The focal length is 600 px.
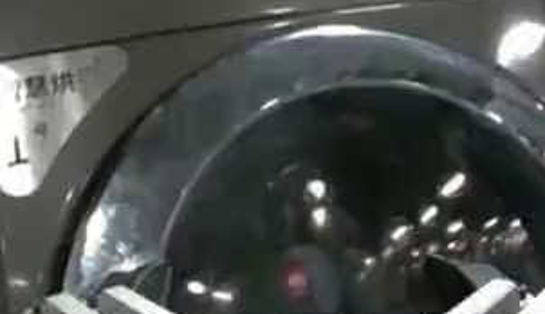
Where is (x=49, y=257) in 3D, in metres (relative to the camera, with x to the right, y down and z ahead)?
(-0.181, 0.081, 0.488)

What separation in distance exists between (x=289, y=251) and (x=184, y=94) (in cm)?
17.7

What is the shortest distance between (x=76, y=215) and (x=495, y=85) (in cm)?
41.5

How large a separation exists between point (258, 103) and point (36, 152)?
19.6 centimetres

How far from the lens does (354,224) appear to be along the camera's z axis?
592 mm

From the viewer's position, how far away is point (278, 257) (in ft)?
1.843

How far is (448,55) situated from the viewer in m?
0.592

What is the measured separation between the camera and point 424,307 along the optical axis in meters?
0.580

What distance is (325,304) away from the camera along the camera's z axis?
0.560 m

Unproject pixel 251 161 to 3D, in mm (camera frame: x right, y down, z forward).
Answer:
(-19, 4, 539)

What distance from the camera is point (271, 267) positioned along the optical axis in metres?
0.557

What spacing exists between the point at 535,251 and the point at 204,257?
1.061ft

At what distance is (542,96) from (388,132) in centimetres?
19.2

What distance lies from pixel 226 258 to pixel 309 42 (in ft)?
0.699

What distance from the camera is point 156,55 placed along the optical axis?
56.0 cm

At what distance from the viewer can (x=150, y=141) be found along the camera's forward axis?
49.8 centimetres

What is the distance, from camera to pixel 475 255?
59.3 cm

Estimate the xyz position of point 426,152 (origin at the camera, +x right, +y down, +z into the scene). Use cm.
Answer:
(15.3, -0.5, 59.2)
